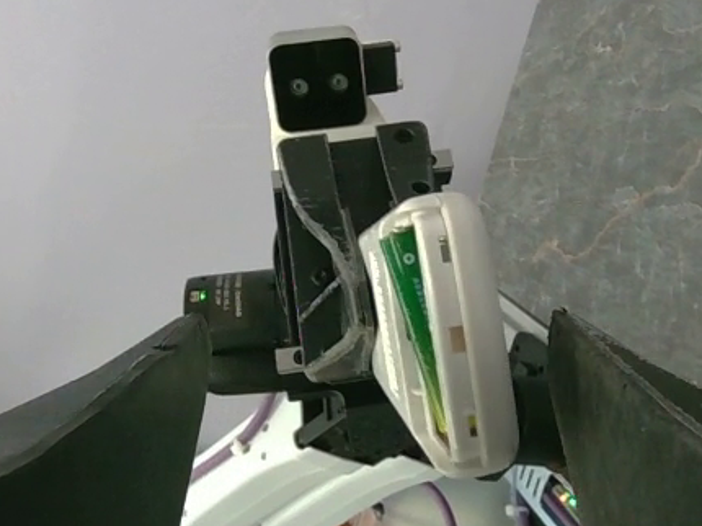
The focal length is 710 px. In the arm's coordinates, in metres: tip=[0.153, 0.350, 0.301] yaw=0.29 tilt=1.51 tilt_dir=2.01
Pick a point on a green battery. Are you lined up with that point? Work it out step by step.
Green battery: pixel (407, 307)
Going straight down, the gripper lands at: (395, 333)
Gap right in the image ≈ 0.011 m
Gap up in the image ≈ 0.001 m
Image right, in the arm's axes = (cos(yaw), sin(yaw)) = (cos(0.29), sin(0.29)) = (0.958, 0.286)
Image up, in the arm's axes = (-sin(yaw), cos(yaw)) = (-0.286, 0.958)
Move = gap right * image right + gap up * image up = 0.011 * (0.958, 0.286) + 0.001 * (-0.286, 0.958) = (0.010, 0.004) m
New position = tip + move = (0.153, 0.350) + (0.010, 0.004) = (0.163, 0.354) m
Distance to move = sqrt(0.010^2 + 0.004^2) = 0.011 m
Lined up (within 0.02 m)? 0.011 < 0.02, so yes
